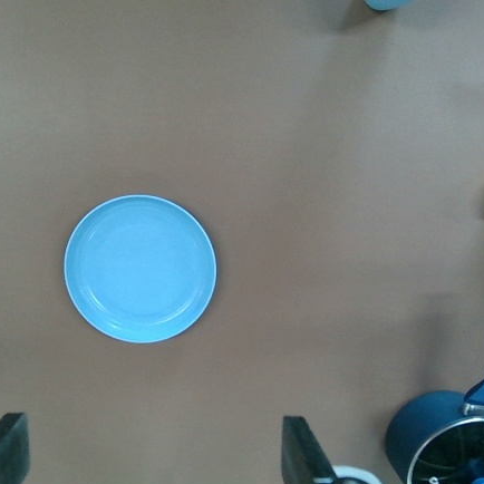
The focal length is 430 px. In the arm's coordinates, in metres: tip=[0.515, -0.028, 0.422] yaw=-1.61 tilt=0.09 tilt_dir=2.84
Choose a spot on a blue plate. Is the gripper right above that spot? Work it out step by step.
Blue plate: at (141, 268)
Spot straight below the gripper: (183, 250)
Gap right in the image: about -0.058 m
Gap up in the image: about -0.023 m
Image right, in the arm's axes = (cos(yaw), sin(yaw)) = (cos(-1.61), sin(-1.61)) = (-0.039, -0.999)
Image up, in the arm's axes = (-sin(yaw), cos(yaw)) = (0.999, -0.039)
Move = gap right * image right + gap up * image up = -0.058 * (-0.039, -0.999) + (-0.023) * (0.999, -0.039) = (-0.021, 0.059) m
New position = tip + move = (0.515, -0.028) + (-0.021, 0.059) = (0.494, 0.031) m
Distance to move = sqrt((-0.021)^2 + 0.059^2) = 0.063 m
Lined up (within 0.02 m)? 0.063 >= 0.02, so no
